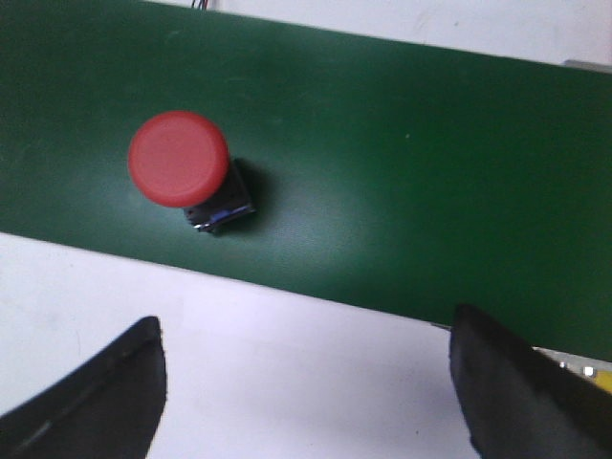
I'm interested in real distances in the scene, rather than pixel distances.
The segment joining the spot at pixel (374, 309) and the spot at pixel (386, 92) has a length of 4.6 in.
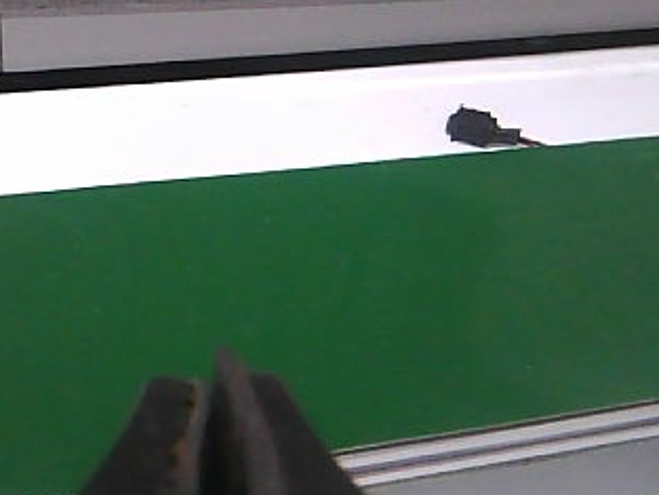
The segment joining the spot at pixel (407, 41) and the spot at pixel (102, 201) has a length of 12.0 in.
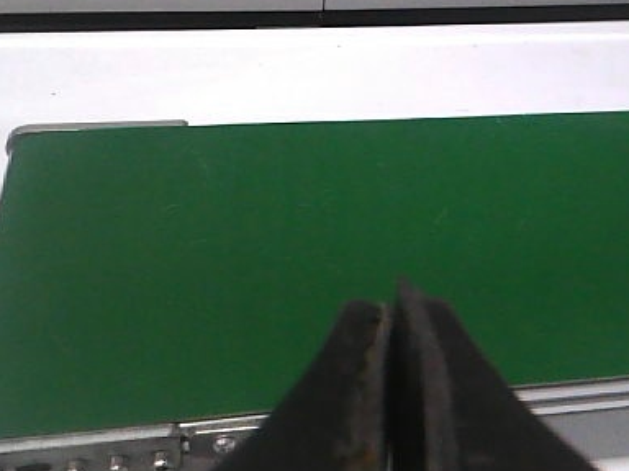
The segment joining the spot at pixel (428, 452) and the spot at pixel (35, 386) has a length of 9.7 in.
